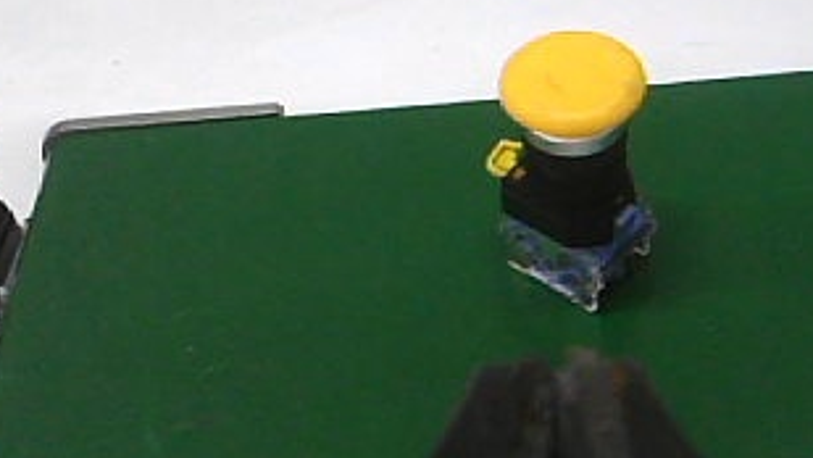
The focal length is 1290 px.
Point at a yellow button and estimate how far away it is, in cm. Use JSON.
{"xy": [569, 85], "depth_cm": 32.3}
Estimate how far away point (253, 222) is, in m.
0.396
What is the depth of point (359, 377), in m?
0.354
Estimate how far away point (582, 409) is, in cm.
10.4
